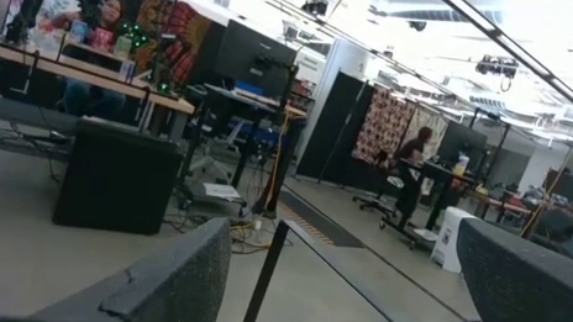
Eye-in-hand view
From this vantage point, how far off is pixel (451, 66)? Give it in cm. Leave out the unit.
482
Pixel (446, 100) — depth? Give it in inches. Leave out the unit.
192
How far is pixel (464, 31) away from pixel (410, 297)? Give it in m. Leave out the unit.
3.37
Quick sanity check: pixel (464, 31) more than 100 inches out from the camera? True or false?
true
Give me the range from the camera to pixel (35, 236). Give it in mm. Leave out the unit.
2126
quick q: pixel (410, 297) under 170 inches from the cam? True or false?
true
